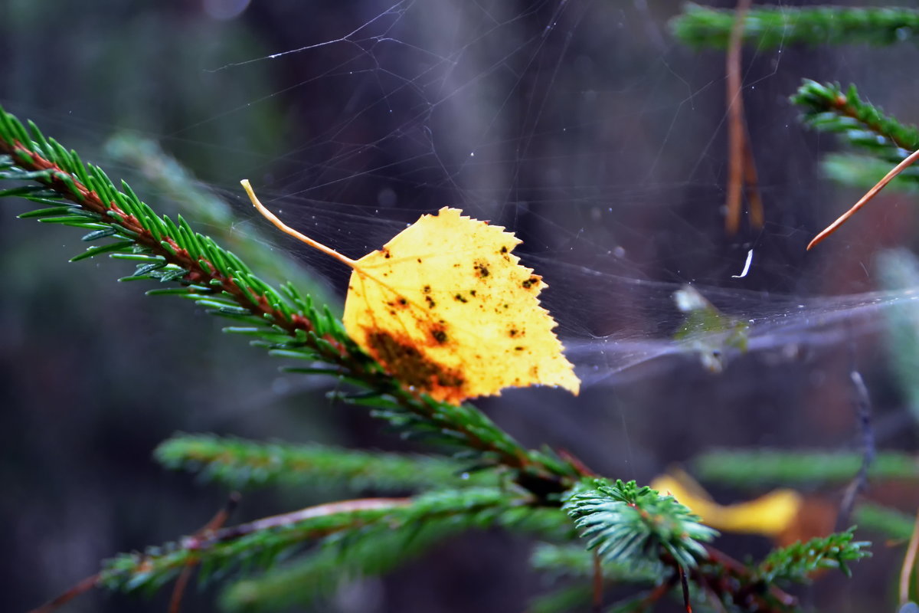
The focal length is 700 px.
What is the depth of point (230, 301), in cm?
8.9
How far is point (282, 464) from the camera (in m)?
0.149
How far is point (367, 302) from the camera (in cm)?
9.3
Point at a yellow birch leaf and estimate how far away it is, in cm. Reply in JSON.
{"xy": [449, 310], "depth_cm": 9.2}
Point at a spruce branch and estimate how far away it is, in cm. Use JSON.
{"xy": [327, 532], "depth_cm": 11.7}
